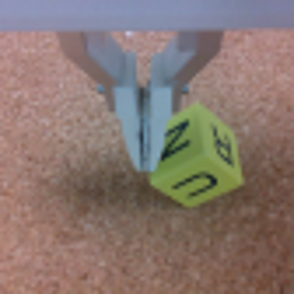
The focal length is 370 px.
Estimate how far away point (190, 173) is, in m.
0.178
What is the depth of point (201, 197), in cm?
19.6
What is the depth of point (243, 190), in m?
0.206
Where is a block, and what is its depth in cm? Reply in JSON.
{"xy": [201, 162], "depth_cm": 17.2}
